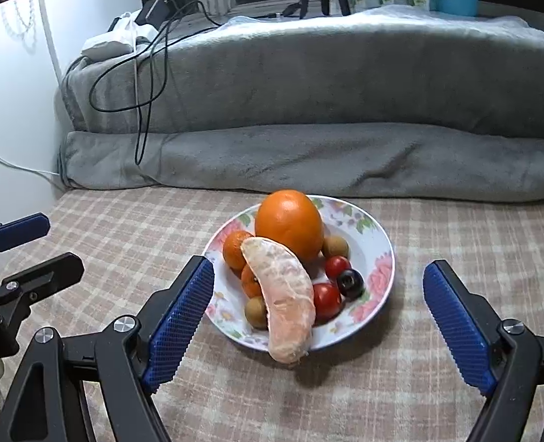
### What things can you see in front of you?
Plate, assorted fruit, striped surface, grey fabric, black cables

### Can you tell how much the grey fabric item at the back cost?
No, I can't tell its price from a photo.

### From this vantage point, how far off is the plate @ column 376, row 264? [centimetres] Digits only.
26.3

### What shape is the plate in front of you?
The plate is round.

